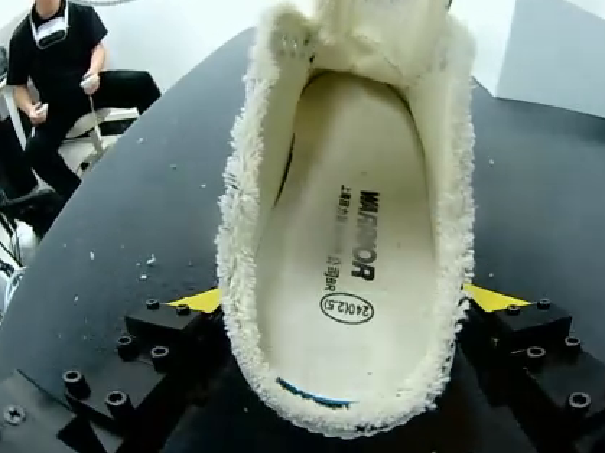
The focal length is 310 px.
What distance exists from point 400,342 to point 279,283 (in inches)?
1.68

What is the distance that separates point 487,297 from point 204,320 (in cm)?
8.8

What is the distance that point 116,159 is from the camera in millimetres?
215

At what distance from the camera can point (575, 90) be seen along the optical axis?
23.8cm

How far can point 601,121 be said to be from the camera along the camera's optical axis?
0.803ft

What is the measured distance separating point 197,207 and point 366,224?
0.105 m

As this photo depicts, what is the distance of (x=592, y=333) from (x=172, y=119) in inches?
13.65

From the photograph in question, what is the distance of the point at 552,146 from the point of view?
0.664ft

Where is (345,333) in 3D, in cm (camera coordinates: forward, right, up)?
(9.0, 1.2, -3.4)

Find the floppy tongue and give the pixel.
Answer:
(386, 12)

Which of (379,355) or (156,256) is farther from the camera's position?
(156,256)

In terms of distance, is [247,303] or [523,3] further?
[523,3]

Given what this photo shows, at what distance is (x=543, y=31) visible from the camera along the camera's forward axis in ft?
0.653

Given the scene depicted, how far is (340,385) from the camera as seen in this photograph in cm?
7.9

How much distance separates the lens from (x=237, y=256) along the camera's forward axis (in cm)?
8.7

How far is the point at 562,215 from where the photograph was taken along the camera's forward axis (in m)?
0.147

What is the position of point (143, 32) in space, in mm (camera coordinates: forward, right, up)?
(1272, -940, 1005)

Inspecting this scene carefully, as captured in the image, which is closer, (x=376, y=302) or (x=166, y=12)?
(x=376, y=302)
